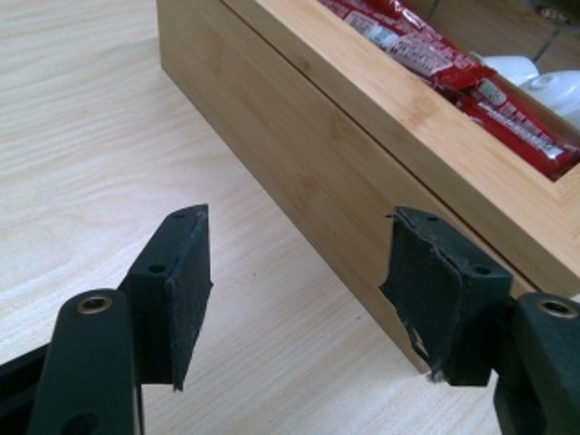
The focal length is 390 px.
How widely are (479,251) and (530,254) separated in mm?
34

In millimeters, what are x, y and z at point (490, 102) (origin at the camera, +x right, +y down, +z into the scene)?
(80, -46, 162)

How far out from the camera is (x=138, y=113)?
0.730 ft

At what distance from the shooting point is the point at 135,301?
0.236 feet

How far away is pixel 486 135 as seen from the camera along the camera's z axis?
125mm

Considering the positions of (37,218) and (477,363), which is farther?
(37,218)

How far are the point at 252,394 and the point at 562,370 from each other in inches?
4.59

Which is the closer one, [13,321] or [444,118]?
[444,118]

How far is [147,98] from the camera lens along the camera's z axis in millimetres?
231

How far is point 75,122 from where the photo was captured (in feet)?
0.69

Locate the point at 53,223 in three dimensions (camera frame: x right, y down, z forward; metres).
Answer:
(-0.108, 0.003, 0.174)

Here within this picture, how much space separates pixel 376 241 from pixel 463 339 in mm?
78

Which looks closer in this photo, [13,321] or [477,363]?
[477,363]

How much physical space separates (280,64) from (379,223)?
73 millimetres

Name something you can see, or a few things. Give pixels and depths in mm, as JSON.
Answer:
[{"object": "wooden box", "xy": [319, 154], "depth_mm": 158}]

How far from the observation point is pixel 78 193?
0.18 meters

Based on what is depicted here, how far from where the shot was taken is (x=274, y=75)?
159 mm

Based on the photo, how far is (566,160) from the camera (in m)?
0.15
